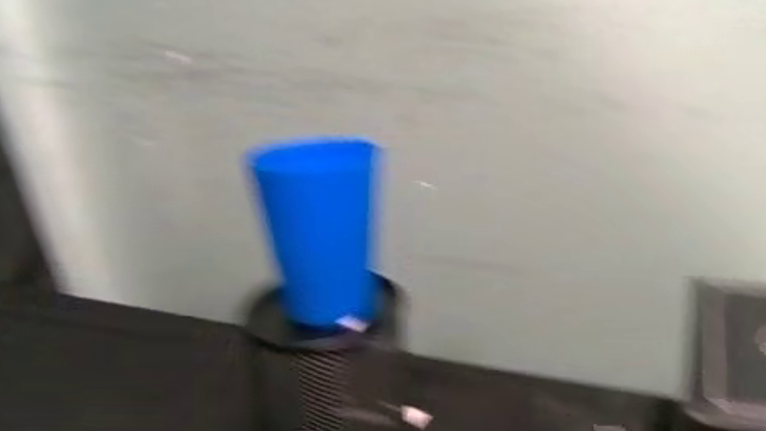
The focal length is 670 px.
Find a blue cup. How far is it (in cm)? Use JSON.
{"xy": [315, 183], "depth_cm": 29.0}
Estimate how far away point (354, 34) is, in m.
0.70
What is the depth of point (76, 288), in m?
1.05
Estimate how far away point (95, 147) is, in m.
0.93
